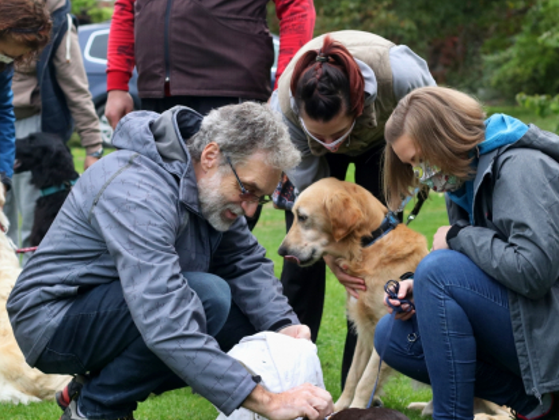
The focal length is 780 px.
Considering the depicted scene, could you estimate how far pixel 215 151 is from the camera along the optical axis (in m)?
3.15

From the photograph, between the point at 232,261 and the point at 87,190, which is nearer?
the point at 87,190

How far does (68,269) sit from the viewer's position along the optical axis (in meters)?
3.13

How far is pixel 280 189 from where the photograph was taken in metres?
4.69

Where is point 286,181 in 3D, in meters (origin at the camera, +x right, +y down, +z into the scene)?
(0.04, -0.17, 4.63)

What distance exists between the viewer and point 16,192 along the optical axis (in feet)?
20.8

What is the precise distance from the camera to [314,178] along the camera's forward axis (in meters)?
4.40

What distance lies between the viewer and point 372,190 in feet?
14.5

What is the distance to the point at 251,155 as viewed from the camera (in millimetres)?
3120

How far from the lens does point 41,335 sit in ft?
10.2

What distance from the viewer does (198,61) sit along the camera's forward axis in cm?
448

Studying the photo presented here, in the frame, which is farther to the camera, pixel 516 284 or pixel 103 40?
pixel 103 40

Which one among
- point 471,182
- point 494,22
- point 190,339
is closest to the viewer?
point 190,339

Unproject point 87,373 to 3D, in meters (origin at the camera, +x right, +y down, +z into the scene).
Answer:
(-0.88, 0.75, 3.53)

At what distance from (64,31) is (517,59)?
56.3 feet

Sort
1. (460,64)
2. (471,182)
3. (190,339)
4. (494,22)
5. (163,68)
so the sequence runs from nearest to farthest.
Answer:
(190,339)
(471,182)
(163,68)
(494,22)
(460,64)

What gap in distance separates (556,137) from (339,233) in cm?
134

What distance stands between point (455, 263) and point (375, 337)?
684 millimetres

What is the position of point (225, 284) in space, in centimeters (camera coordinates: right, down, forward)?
(-23, 32, 333)

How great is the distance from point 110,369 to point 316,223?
1.52 m

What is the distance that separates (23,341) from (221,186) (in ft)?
3.46

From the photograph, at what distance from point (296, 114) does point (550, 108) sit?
344 inches
